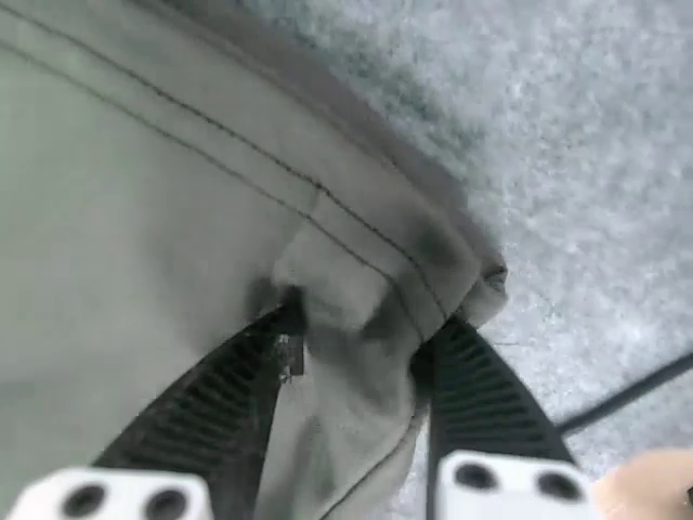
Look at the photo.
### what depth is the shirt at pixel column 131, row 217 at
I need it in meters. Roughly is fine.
Approx. 0.12 m.

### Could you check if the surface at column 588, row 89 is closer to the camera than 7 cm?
Nope.

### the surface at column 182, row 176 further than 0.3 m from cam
Nope.

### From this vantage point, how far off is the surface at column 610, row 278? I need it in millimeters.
Approx. 126 mm.

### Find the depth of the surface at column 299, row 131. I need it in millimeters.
Approx. 111 mm.

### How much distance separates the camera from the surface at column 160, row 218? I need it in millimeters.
Approx. 123 mm.

